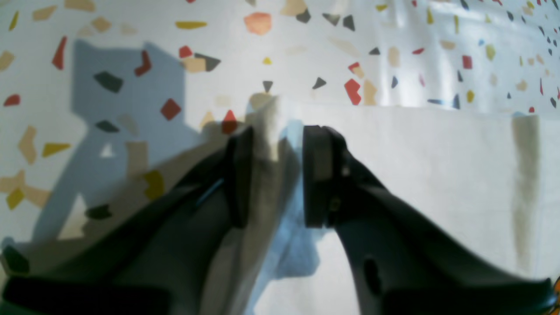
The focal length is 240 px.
The surface at (185, 38) and the T-shirt at pixel (437, 174): how much farther off is the second one?

Roughly 1.4 inches farther from the camera.

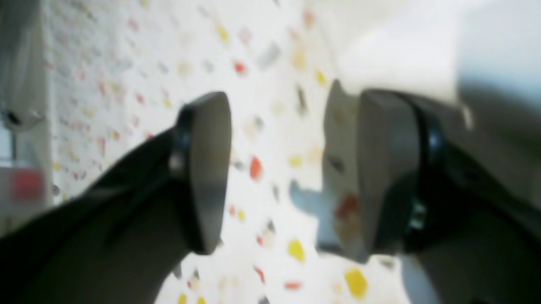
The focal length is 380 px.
The surface at (386, 275) and the surface at (327, 142): how much farther off is the second one?

Roughly 1.0 inches farther from the camera.

